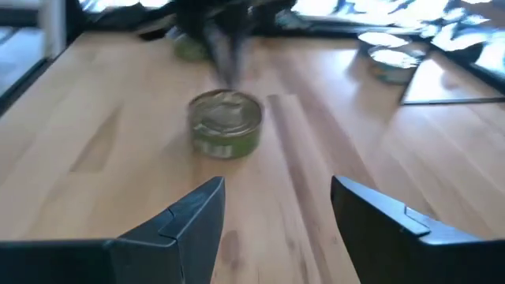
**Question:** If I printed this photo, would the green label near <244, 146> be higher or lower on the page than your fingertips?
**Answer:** In the photo, the green label near <244, 146> appears higher than the fingertips.

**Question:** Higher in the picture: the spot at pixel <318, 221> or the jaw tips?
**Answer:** The jaw tips are higher in the picture.

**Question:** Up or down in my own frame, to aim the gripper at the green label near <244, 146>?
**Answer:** Move the gripper down.

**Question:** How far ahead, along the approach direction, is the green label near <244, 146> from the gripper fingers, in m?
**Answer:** 0.150 m or so.

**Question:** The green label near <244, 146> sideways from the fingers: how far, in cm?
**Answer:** It comes to 2.4 cm to the left.

